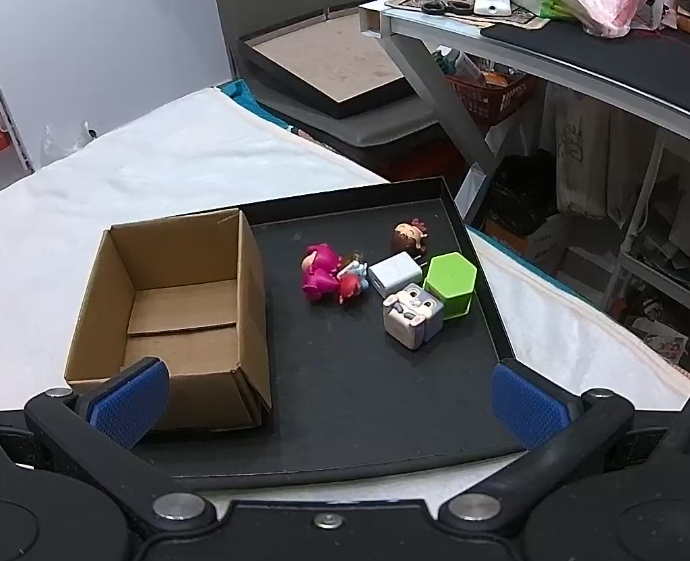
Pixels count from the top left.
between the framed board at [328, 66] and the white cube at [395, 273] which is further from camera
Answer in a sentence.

Between the framed board at [328, 66] and the white cube at [395, 273], the more distant from the lens is the framed board.

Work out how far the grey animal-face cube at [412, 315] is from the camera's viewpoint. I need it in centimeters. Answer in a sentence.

Along the camera's viewing axis, the grey animal-face cube at [412, 315] is 47.7 cm out.

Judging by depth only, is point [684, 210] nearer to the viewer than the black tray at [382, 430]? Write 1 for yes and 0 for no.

0

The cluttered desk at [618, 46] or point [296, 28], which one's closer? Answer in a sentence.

Comparing how far point [296, 28] and the cluttered desk at [618, 46] are from the camera, the nearer is the cluttered desk at [618, 46].

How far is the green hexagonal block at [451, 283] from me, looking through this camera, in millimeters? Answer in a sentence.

The range from the camera to the green hexagonal block at [451, 283] is 486 mm.

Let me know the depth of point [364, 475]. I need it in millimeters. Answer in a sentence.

The range from the camera to point [364, 475] is 405 mm.

